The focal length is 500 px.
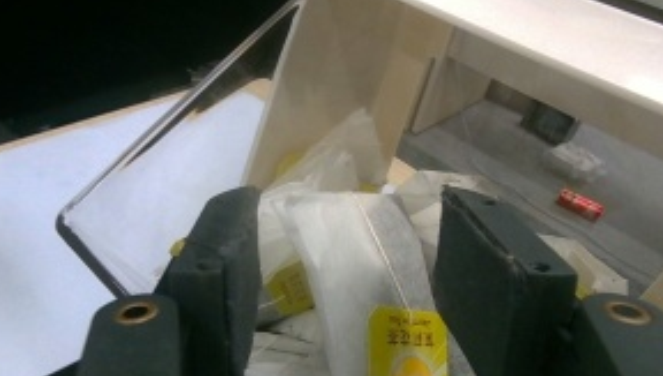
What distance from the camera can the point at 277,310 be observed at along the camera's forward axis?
0.13 meters

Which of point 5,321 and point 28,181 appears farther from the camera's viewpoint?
point 28,181

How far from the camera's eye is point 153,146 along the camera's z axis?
124 mm

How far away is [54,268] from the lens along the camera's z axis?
337mm

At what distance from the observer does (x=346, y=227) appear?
0.390 ft

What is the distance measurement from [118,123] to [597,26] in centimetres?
44.7

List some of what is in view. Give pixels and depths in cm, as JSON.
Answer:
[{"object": "white back panel", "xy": [551, 24], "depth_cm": 12.8}, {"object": "tea bag", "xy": [357, 261], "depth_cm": 11.5}]

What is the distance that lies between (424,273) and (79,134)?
433 mm

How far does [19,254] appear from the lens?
0.34 metres

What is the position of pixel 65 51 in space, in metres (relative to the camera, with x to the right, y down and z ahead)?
(-0.511, -0.261, 0.930)

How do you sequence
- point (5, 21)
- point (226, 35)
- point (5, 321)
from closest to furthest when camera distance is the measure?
point (5, 321)
point (5, 21)
point (226, 35)

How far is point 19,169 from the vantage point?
0.40 meters

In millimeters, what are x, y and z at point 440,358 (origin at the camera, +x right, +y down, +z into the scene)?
(26, 40, 119)

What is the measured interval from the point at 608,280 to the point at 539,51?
0.07 m

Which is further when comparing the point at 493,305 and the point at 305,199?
the point at 305,199

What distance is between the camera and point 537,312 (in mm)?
72

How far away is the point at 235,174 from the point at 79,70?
97.0cm

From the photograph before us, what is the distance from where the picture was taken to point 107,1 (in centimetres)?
93.6
